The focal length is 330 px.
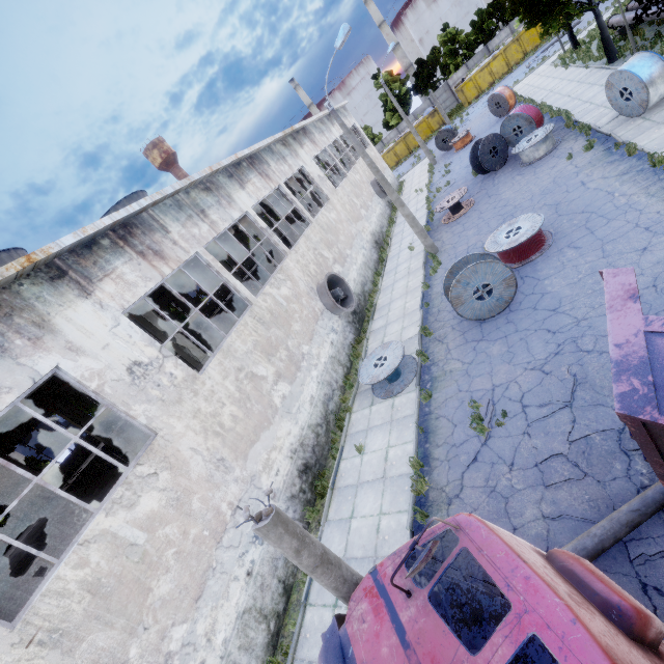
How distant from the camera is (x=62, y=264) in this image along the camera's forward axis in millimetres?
8180

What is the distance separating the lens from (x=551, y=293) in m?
10.1

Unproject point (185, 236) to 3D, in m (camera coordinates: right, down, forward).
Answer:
(-5.04, -3.30, 11.41)

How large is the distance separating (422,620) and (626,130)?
18.8 meters

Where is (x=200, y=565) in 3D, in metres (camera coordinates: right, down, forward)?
(-3.02, 5.39, 7.64)

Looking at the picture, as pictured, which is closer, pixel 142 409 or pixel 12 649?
pixel 12 649

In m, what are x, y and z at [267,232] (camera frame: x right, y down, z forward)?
(-2.94, -4.50, 15.07)

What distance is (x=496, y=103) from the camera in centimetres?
2734

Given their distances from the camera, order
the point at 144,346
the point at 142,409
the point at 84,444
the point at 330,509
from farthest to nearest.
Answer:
the point at 330,509 > the point at 144,346 > the point at 142,409 > the point at 84,444

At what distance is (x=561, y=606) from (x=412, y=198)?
30.6 metres

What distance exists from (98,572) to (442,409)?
880 centimetres

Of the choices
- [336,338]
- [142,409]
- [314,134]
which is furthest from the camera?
[314,134]

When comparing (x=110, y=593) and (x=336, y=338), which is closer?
(x=110, y=593)

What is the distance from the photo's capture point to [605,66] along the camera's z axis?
64.4 ft

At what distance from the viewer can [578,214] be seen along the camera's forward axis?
11.9 m

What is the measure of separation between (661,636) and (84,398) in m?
36.0

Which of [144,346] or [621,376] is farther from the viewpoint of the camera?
[144,346]

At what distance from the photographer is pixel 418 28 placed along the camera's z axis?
67.9 m

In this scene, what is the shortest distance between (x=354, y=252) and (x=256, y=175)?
7371 mm

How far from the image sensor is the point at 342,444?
1175cm

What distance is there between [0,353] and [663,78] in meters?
22.2

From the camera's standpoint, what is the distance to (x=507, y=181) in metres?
18.1

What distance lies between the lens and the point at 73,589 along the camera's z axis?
6020mm
